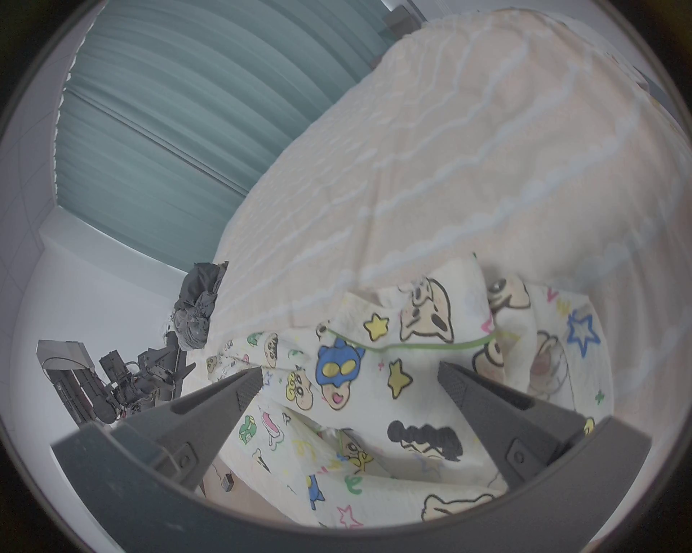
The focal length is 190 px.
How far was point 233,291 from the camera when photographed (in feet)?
1.69

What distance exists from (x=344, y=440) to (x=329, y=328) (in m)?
0.10

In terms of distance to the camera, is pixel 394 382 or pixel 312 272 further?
pixel 312 272

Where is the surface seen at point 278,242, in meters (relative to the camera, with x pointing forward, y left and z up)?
(0.401, 0.152, 0.079)

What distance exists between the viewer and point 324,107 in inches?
39.74

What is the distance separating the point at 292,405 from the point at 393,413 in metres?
0.11

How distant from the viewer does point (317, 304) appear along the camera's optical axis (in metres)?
0.23

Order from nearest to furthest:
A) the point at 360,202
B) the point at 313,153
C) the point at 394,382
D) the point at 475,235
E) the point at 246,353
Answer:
the point at 394,382, the point at 475,235, the point at 360,202, the point at 246,353, the point at 313,153

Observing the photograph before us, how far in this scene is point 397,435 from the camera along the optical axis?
0.287ft

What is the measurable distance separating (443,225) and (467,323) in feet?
0.34

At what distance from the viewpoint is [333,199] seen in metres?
0.30

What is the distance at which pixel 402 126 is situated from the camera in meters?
0.25

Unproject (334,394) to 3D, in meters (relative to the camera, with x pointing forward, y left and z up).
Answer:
(0.131, 0.009, -0.091)

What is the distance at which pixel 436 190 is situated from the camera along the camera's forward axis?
0.17 metres

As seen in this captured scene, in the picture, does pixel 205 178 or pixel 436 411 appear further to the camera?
pixel 205 178

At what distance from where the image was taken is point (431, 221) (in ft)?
0.54

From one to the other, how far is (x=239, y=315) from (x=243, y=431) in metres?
0.27

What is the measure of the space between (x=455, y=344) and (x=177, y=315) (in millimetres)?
1111

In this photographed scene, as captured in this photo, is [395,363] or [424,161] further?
[424,161]

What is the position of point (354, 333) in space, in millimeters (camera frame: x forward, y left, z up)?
(152, -8, -47)

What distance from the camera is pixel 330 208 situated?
0.30 m

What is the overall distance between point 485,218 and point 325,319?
0.611 feet

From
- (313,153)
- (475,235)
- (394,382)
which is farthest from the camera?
(313,153)
